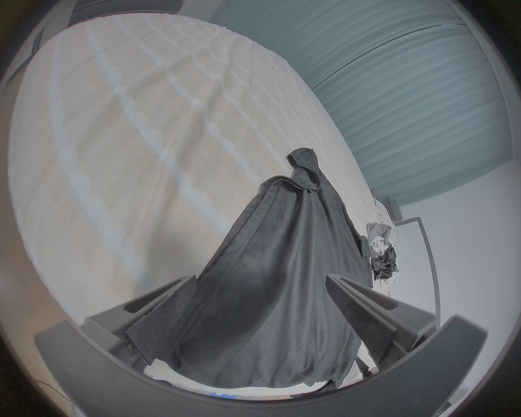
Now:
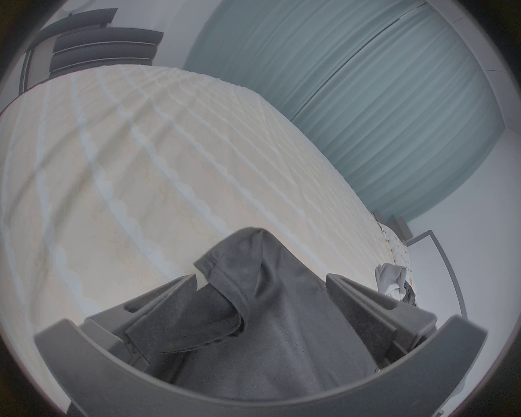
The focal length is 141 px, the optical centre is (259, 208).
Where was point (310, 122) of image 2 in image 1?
[329, 95]
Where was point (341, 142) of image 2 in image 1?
[354, 120]
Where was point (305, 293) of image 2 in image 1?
[330, 195]
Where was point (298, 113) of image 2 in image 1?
[320, 84]
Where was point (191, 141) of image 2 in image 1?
[265, 92]
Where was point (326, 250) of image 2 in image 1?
[338, 185]
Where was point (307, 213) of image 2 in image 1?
[327, 159]
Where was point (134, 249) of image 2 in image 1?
[259, 138]
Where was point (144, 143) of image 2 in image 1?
[243, 85]
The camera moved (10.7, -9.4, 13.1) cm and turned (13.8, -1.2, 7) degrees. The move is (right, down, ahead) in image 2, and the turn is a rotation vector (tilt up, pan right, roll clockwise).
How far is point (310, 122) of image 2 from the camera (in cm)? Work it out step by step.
Match in image 1: (329, 95)
Lens distortion: too large to triangulate
Depth ≈ 115.3 cm
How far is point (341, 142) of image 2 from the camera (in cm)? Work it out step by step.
Match in image 1: (354, 120)
Lens distortion: too large to triangulate
Depth ≈ 112.9 cm
